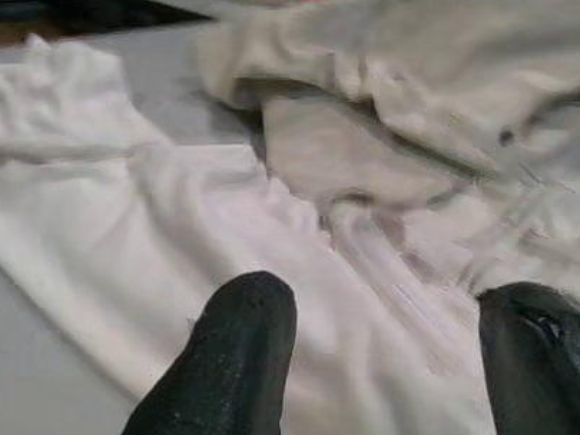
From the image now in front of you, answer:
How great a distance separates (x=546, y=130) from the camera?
32.9 centimetres

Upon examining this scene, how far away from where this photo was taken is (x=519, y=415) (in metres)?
0.078

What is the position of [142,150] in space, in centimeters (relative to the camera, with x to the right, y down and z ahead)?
(-8.4, -3.8, 35.2)

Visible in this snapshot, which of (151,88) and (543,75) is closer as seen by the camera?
(543,75)

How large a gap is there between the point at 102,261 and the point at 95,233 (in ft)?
0.073

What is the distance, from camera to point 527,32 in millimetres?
381

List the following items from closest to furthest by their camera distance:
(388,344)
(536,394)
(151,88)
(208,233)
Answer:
(536,394) < (388,344) < (208,233) < (151,88)

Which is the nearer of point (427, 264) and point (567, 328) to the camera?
point (567, 328)

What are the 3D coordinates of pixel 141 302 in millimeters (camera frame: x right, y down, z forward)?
(-63, 37, 256)

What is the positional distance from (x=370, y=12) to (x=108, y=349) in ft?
0.938

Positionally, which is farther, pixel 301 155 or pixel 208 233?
pixel 301 155

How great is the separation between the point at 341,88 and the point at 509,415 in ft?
1.064

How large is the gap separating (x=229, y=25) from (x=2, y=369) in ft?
1.087

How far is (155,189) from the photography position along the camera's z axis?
313 mm

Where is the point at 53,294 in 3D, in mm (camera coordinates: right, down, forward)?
(-106, 35, 272)

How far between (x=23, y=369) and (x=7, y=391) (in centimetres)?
1.1

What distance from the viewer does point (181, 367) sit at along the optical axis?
2.80 inches

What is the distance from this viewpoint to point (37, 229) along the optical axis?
31.4cm

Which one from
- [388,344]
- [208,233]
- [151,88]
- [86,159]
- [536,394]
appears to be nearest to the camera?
[536,394]

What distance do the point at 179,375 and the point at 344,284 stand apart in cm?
15.2

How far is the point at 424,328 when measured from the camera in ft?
0.650

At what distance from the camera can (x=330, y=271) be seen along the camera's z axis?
0.229 m

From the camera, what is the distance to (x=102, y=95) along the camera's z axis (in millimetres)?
464
